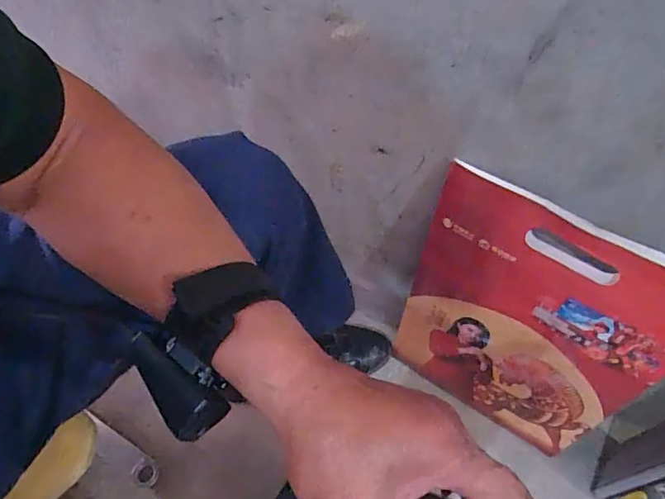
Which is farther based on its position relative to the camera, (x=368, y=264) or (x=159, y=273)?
(x=368, y=264)

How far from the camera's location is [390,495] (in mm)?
222

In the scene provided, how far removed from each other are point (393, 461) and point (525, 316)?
1.176 ft

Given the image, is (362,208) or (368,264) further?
(368,264)

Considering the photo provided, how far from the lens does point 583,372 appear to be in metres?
0.53

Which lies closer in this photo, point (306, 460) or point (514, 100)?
point (306, 460)

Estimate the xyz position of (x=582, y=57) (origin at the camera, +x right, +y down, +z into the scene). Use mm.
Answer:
(182, -139, 344)

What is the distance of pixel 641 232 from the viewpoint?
0.43 m

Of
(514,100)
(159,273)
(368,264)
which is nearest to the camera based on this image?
(159,273)

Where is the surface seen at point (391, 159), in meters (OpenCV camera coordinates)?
(0.062, -0.094, 0.502)

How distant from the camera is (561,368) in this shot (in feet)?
1.79

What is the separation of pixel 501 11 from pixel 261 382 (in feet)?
0.98

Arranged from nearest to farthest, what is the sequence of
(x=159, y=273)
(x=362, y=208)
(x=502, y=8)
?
(x=159, y=273) → (x=502, y=8) → (x=362, y=208)

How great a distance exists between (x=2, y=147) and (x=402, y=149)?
335 millimetres

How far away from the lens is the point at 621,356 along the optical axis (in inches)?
19.10

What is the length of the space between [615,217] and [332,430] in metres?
0.34

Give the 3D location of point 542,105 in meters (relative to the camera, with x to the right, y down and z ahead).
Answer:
(0.169, -0.116, 0.384)

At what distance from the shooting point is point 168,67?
529 millimetres

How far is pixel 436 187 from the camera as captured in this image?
0.51 m

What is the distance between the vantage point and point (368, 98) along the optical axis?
1.480ft

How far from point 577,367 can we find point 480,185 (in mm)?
244

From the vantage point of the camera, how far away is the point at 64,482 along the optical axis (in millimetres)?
531

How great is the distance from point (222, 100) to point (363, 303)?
1.229 ft
